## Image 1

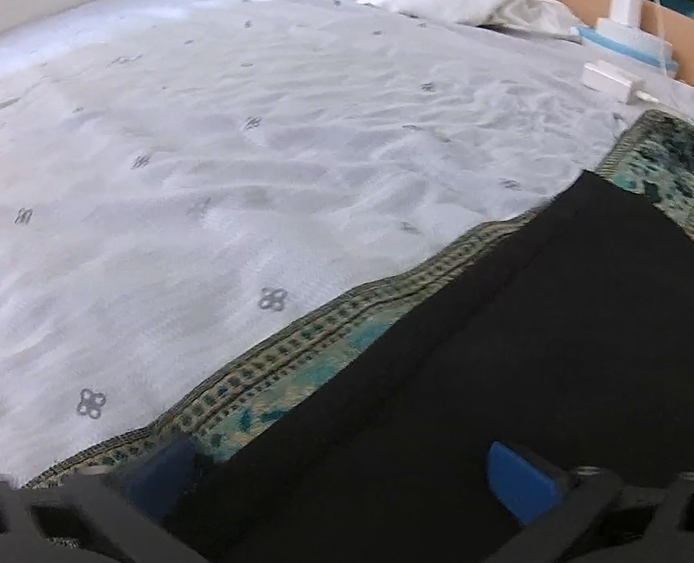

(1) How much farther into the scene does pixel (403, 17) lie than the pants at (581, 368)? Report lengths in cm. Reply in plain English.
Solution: By about 40.8 cm.
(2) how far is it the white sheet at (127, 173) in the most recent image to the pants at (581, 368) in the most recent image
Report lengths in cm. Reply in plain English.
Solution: 26.4 cm or so.
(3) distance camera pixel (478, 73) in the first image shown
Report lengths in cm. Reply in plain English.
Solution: Maybe 41.1 cm.
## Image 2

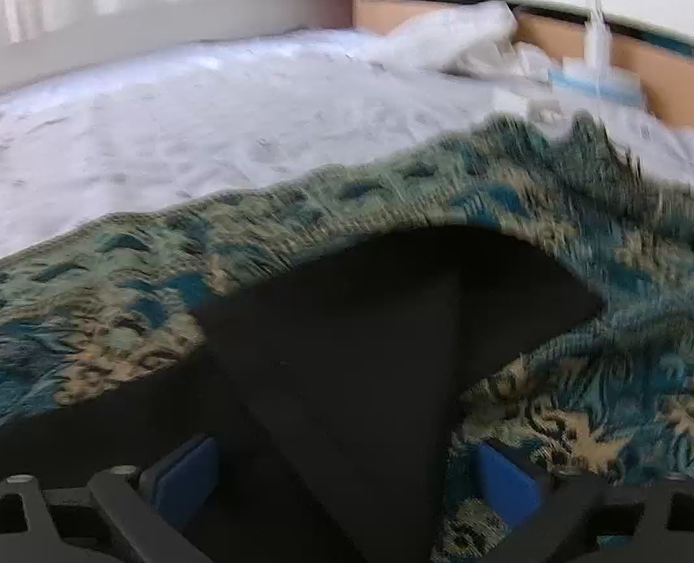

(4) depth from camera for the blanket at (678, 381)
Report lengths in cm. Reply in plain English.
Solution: The blanket at (678, 381) sits about 17.0 cm away.
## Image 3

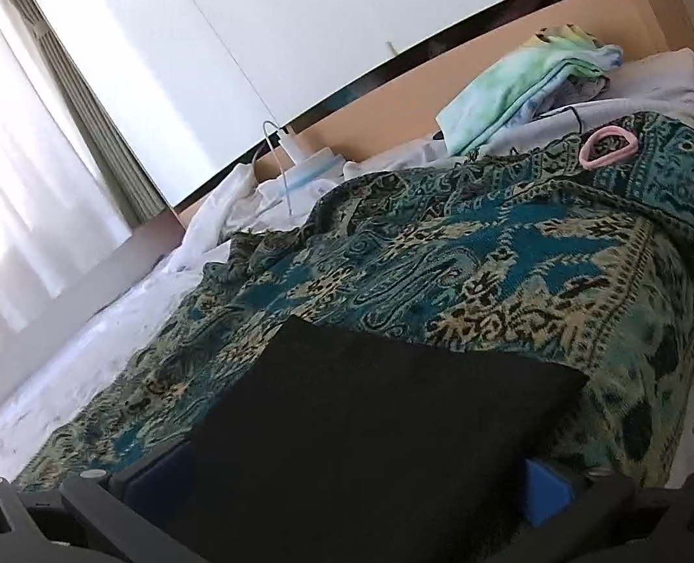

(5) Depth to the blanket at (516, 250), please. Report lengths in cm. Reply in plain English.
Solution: Approximately 25.4 cm.
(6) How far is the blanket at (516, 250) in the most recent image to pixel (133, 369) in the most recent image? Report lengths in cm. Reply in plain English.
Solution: roughly 50.7 cm
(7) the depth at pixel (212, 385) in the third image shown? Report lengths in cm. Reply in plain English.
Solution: That's 35.8 cm.
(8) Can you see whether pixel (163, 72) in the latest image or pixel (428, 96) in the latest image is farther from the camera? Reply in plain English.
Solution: My answer is pixel (163, 72) in the latest image.
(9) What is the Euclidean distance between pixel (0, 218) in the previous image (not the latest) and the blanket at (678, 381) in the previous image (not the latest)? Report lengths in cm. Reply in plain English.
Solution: 49.2 cm or so.
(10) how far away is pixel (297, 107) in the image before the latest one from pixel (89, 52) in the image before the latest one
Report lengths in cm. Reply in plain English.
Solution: It's about 103.3 cm.
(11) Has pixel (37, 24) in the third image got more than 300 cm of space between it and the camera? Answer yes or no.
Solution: No
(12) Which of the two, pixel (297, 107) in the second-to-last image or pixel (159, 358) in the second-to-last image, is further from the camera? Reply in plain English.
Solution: Pixel (297, 107) in the second-to-last image, it's more distant.
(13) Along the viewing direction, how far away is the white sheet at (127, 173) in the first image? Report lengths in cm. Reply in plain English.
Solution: About 27.2 cm from the camera.
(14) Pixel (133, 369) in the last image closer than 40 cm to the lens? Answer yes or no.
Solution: No
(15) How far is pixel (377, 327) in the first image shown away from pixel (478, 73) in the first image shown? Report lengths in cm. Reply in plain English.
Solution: ~33.1 cm
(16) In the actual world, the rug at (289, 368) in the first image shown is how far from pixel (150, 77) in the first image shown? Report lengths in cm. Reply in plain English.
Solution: Best guess: 37.1 cm.
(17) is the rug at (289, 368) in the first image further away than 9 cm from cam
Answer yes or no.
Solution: Yes
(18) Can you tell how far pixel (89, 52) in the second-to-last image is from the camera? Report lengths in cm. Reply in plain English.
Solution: I'd estimate 114.5 cm.
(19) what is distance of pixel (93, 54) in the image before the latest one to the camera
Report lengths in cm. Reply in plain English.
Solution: Somewhere near 115.2 cm.
